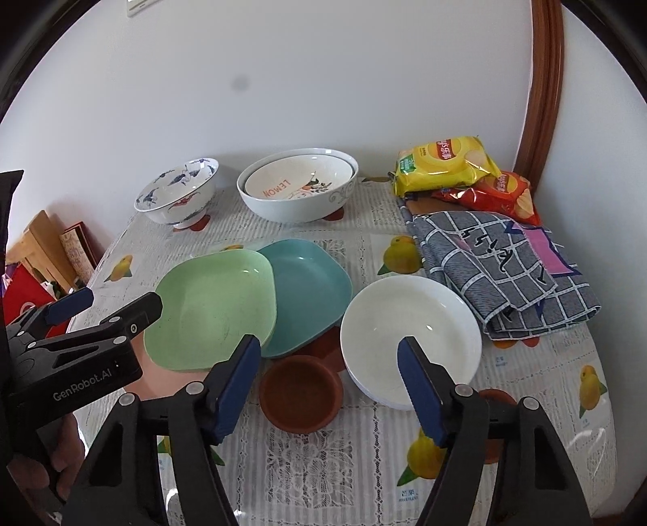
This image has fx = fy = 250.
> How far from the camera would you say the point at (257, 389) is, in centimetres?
22.4cm.
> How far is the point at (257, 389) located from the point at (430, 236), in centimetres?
25.9cm.
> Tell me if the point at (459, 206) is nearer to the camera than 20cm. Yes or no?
No.
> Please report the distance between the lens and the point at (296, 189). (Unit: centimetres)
43.0cm.
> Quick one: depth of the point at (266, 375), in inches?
8.0in.
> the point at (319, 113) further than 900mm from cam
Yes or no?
No.
